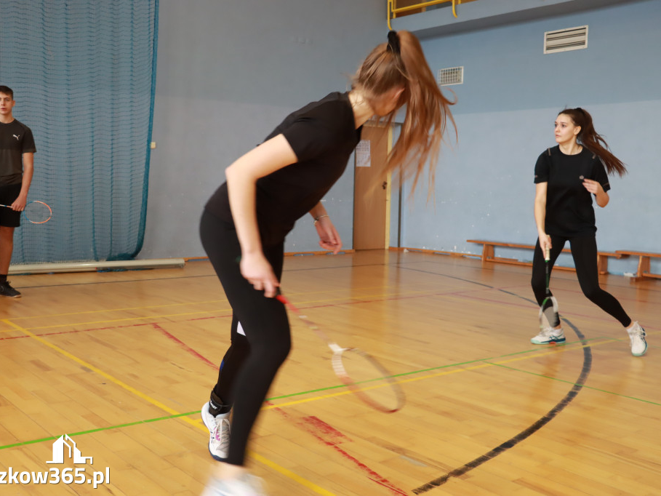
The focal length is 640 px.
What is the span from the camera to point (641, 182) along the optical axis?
31.2 feet

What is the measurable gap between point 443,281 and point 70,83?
5.60 meters

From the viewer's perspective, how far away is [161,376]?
12.4 feet

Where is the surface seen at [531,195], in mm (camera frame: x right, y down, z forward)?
(3358, -882, 10779)

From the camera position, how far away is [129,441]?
9.09 ft

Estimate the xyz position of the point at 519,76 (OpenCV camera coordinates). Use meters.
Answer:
(3.17, -2.88, 10.78)

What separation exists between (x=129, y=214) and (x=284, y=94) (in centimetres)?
349

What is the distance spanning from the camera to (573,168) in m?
4.83

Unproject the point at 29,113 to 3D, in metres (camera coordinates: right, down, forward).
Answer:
(-3.88, -1.74, 8.21)

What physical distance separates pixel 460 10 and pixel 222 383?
9812mm

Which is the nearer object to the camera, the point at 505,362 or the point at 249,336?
the point at 249,336

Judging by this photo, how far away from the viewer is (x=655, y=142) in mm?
9320

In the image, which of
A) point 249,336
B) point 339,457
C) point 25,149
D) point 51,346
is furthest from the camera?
point 25,149

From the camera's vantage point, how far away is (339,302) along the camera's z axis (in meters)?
6.55

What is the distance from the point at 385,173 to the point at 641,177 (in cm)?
874

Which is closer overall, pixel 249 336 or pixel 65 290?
pixel 249 336

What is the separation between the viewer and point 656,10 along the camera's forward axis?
9.15m

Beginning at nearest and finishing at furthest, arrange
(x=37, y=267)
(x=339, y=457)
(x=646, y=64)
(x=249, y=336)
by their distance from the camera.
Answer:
(x=249, y=336)
(x=339, y=457)
(x=37, y=267)
(x=646, y=64)

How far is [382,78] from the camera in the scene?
6.12 feet

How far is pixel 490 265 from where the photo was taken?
10527 millimetres

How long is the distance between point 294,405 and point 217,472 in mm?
1170

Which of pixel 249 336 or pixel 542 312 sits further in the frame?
pixel 542 312

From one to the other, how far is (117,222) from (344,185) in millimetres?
4423
